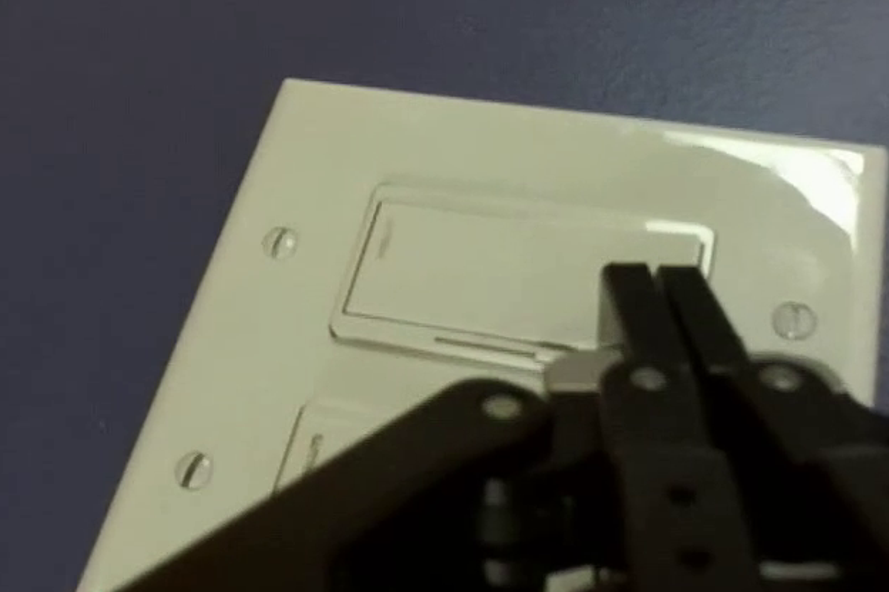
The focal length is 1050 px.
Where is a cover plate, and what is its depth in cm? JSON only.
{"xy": [242, 369], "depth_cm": 19.2}
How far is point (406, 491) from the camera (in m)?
0.103
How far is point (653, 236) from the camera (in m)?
0.192
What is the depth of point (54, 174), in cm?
22.7
